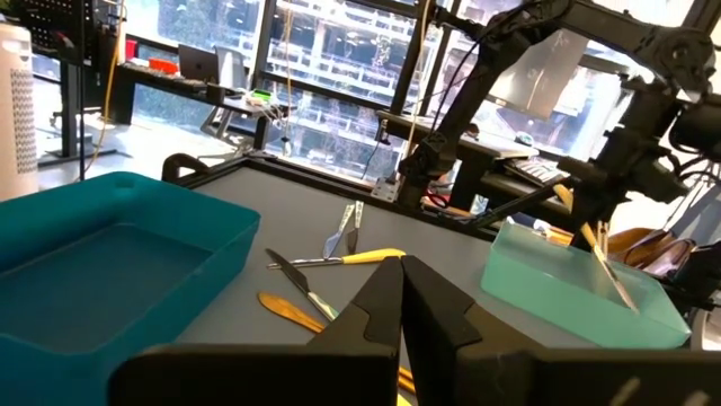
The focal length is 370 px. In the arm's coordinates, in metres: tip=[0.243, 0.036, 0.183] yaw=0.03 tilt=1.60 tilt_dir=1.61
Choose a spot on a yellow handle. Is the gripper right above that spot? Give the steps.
Yellow handle: pixel (368, 257)
Spot straight below the gripper: below the picture
Offset right in the picture ~ 0.047 m
Offset up in the picture ~ 0.387 m
Picture right, in the arm's axes = (cos(yaw), sin(yaw)) = (cos(0.03), sin(0.03)) = (1.000, 0.030)
Picture up, in the arm's axes = (-sin(yaw), cos(yaw)) = (-0.030, 1.000)
Move = offset right * picture right + offset up * picture up = 0.047 * (1.000, 0.030) + 0.387 * (-0.030, 1.000) = (0.035, 0.388) m
New position = tip + move = (0.243, 0.036) + (0.035, 0.388) = (0.278, 0.424) m
Length of the move = sqrt(0.035**2 + 0.388**2) = 0.390 m
Lined up (within 0.02 m)? 0.390 >= 0.02, so no
